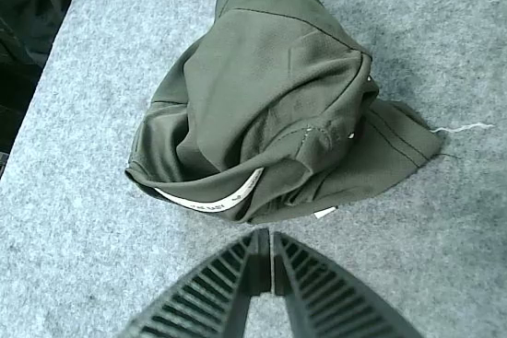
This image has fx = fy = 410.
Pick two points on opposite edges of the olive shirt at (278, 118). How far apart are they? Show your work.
Actual size ≈ 13.0 cm
Edges: (183, 205), (359, 45)
Size in the image = √((359 − 183)² + (205 − 45)²) = 238 px
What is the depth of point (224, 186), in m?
0.216
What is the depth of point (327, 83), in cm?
19.5
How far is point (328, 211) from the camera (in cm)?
25.5
